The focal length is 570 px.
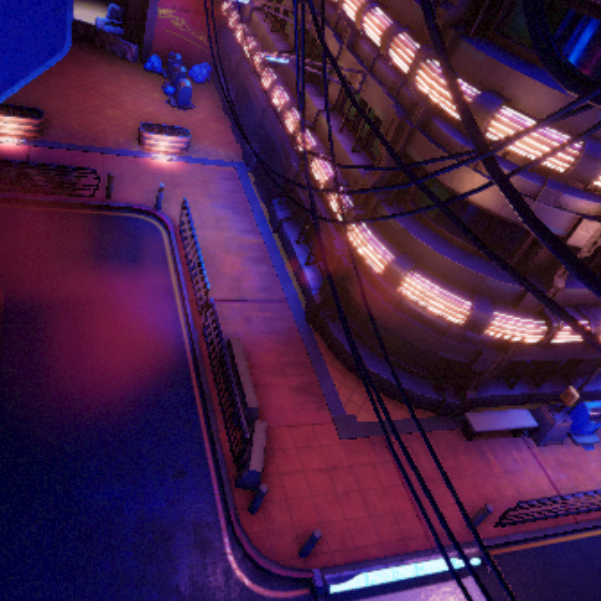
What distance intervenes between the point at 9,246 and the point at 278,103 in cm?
1090

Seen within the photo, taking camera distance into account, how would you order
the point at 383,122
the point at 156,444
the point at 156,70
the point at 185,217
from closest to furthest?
the point at 156,444 → the point at 383,122 → the point at 185,217 → the point at 156,70

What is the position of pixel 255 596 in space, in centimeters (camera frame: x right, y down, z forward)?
(-103, 647, 1296)

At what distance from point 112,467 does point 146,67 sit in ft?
77.4

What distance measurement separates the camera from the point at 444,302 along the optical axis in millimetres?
14953

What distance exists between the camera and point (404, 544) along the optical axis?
14.8 metres

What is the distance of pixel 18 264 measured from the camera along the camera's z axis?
698 inches

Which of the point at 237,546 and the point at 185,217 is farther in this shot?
the point at 185,217

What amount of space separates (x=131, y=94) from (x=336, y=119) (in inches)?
540

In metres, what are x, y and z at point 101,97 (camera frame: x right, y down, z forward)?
(-9.65, -9.83, 26.77)

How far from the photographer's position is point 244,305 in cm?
1932

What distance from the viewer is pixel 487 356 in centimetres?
1660

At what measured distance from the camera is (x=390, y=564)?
14.3m

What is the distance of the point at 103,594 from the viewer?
39.3 feet

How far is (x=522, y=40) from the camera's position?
499 inches

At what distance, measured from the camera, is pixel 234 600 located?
1275 cm

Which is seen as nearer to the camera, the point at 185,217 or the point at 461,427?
the point at 461,427

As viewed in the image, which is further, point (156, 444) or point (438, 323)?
point (438, 323)

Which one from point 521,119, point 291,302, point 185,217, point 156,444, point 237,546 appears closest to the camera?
point 521,119

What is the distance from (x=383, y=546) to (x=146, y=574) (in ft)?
18.8

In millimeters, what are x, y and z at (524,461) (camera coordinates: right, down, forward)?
(6794, 4865, 18167)

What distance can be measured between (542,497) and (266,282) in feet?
35.2

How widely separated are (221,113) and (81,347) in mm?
17339
